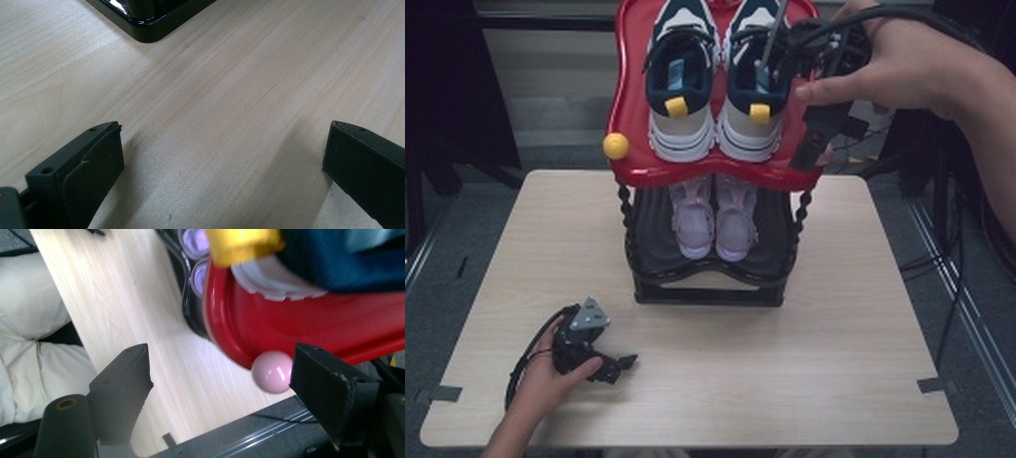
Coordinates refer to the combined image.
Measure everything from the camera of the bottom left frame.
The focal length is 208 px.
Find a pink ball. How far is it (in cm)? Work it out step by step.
Pixel: (271, 371)
Endpoints: (268, 392), (274, 351)
Span in the image = √((274 − 268)² + (392 − 351)²) = 41 px
Actual span ≈ 2.9 cm
Depth = focal length × actual span ÷ span in the image = 208 × 2.9 ÷ 41 = 14.7 cm
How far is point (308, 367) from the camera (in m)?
0.084
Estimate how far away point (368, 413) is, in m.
0.065
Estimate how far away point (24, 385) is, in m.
0.499
